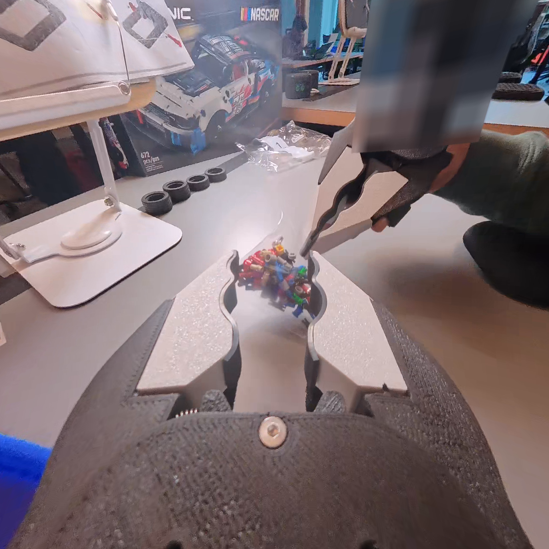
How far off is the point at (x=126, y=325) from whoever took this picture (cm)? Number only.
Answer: 22.7
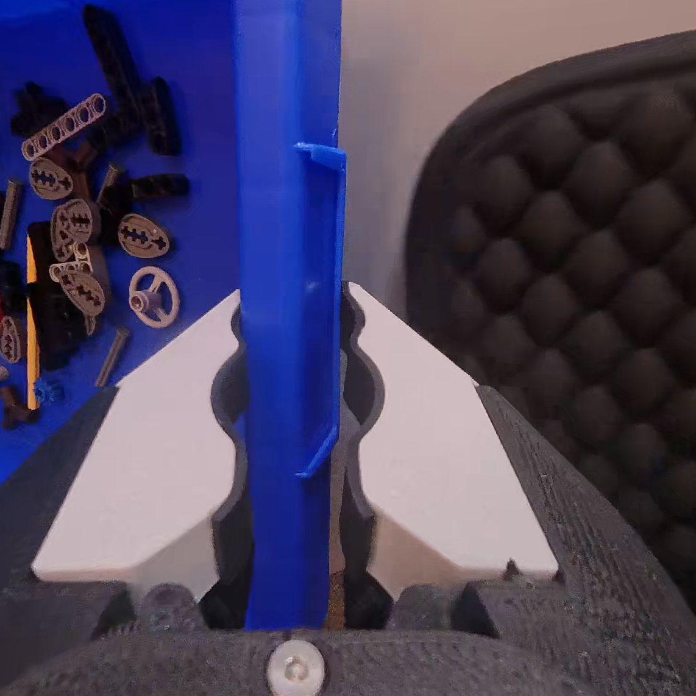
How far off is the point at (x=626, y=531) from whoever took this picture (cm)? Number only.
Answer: 7.4
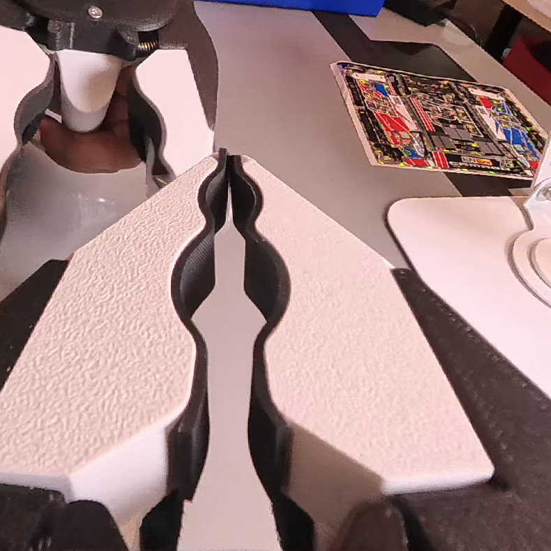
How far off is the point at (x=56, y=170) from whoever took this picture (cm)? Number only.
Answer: 35.5
